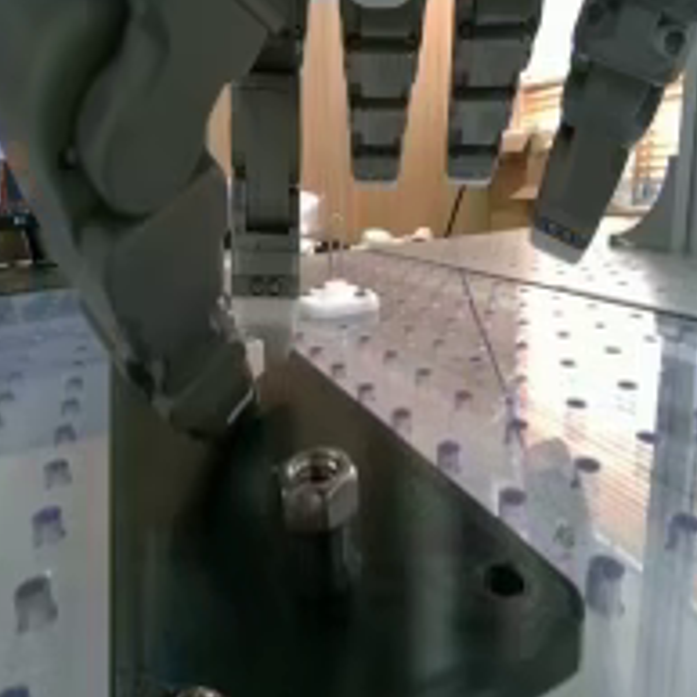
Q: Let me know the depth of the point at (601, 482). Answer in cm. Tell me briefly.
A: The point at (601, 482) sits 11.6 cm from the camera.
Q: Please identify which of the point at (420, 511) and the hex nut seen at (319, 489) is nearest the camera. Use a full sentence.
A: In the comparison between the point at (420, 511) and the hex nut seen at (319, 489), the closer to the camera is the hex nut seen at (319, 489).
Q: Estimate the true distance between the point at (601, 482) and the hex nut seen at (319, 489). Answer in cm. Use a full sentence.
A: A string stretched from the point at (601, 482) to the hex nut seen at (319, 489) would measure 7.5 cm.
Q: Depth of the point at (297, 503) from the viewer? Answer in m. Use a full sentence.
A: The point at (297, 503) lies at roughly 0.078 m from the camera.
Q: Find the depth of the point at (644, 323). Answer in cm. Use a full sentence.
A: In this image, the depth of the point at (644, 323) is roughly 22.7 cm.
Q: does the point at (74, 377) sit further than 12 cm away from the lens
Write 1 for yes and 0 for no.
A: 1
